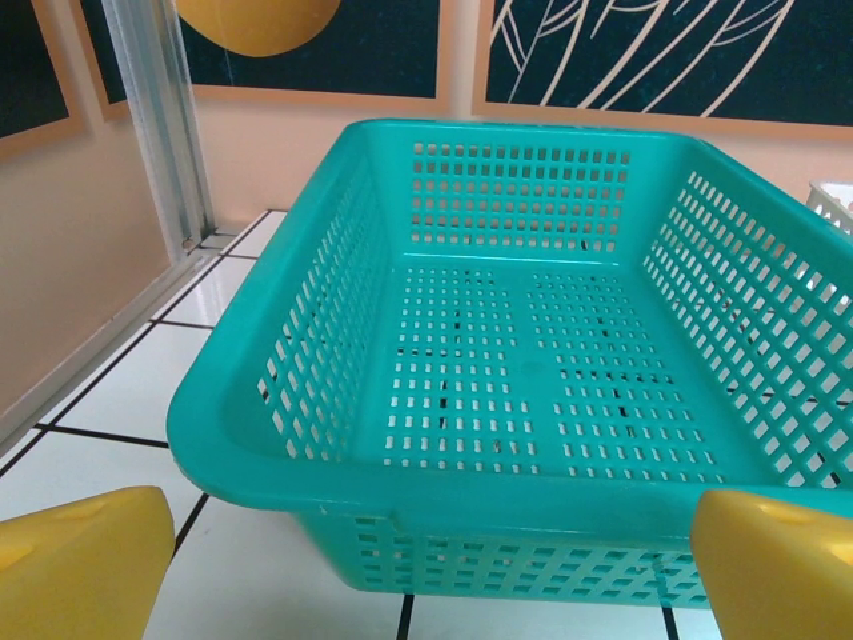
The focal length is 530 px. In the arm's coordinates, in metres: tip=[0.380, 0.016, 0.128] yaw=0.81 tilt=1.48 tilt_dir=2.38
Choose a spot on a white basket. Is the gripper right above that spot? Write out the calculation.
White basket: pixel (831, 199)
Where the gripper would land: below the picture
Offset right in the picture ≈ 0.288 m
Offset up in the picture ≈ 0.302 m
Picture right, in the arm's axes = (cos(yaw), sin(yaw)) = (cos(0.81), sin(0.81)) = (0.689, 0.724)
Picture up, in the arm's axes = (-sin(yaw), cos(yaw)) = (-0.724, 0.689)
Move = offset right × picture right + offset up × picture up = 0.288 × (0.689, 0.724) + 0.302 × (-0.724, 0.689) = (-0.020, 0.417) m
New position = tip + move = (0.380, 0.016) + (-0.020, 0.417) = (0.360, 0.433) m
Distance to move = √((-0.020)² + 0.417²) = 0.417 m
Lined up (within 0.02 m)? 0.417 ≥ 0.02, so no
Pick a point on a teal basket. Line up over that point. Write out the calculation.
Teal basket: pixel (504, 340)
Where the gripper would land: below the picture
Offset right in the picture ≈ 0.053 m
Offset up in the picture ≈ 0.222 m
Picture right, in the arm's axes = (cos(yaw), sin(yaw)) = (cos(0.81), sin(0.81)) = (0.689, 0.724)
Picture up, in the arm's axes = (-sin(yaw), cos(yaw)) = (-0.724, 0.689)
Move = offset right × picture right + offset up × picture up = 0.053 × (0.689, 0.724) + 0.222 × (-0.724, 0.689) = (-0.124, 0.191) m
New position = tip + move = (0.380, 0.016) + (-0.124, 0.191) = (0.256, 0.207) m
Distance to move = √((-0.124)² + 0.191²) = 0.228 m
Lined up before moving (within 0.02 m)? 0.228 ≥ 0.02, so no
